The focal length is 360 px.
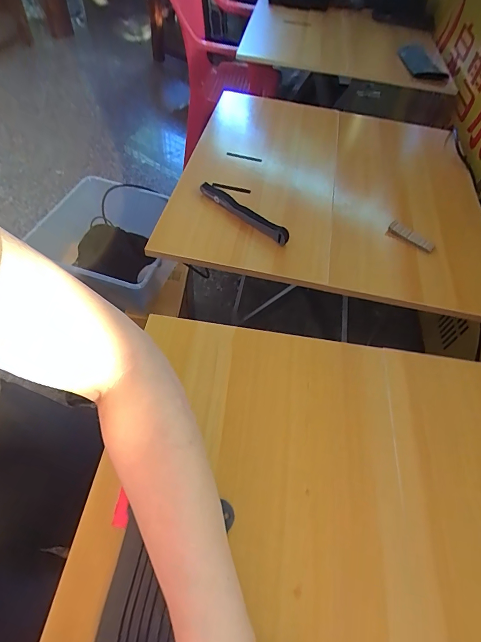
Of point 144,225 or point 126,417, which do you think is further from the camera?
point 144,225

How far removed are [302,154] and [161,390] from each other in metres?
0.997

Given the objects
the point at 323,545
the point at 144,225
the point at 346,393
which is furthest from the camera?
the point at 144,225

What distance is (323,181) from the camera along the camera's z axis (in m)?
1.165

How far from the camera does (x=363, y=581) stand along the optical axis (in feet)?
1.042

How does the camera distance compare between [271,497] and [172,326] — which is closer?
[271,497]

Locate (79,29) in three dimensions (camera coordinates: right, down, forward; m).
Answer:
(-0.914, -1.648, 2.043)

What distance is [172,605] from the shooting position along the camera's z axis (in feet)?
0.741

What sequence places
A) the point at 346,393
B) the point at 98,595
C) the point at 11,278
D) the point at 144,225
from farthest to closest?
the point at 144,225 → the point at 346,393 → the point at 98,595 → the point at 11,278

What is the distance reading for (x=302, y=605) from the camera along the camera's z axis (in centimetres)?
29.9

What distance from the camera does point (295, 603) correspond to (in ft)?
0.980

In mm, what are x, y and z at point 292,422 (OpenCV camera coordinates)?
(57, 110, 392)

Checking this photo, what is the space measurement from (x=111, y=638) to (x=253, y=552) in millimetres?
125

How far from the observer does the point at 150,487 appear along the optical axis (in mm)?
243

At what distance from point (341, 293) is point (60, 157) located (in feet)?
4.880

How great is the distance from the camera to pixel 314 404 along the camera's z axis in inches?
15.99

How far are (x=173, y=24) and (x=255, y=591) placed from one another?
2.278m

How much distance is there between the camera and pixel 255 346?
0.437 m

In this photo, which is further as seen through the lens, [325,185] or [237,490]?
[325,185]

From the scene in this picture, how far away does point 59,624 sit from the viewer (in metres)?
0.277

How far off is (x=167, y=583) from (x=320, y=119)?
37.26 inches

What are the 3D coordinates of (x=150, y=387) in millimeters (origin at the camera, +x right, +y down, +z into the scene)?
(-69, 50, 275)

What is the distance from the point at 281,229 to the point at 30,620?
56.4 cm
